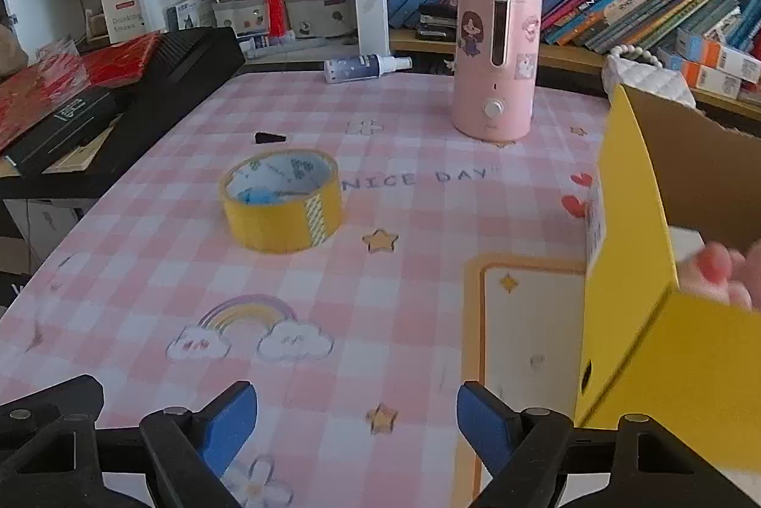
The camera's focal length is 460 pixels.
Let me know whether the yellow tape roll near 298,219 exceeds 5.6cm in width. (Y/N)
Y
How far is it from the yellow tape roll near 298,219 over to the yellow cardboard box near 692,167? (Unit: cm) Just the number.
30.3
